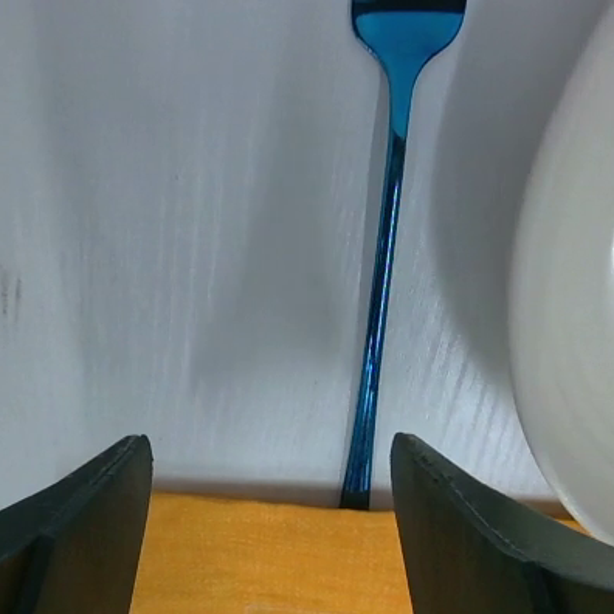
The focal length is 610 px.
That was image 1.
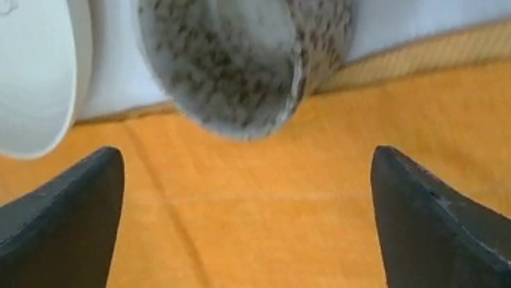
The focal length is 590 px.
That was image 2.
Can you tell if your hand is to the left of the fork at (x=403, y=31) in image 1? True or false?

True

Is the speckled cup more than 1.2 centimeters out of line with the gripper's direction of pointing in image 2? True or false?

True

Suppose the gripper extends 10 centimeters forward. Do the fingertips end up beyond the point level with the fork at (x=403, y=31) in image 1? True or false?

True

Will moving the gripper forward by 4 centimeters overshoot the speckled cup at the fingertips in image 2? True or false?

False

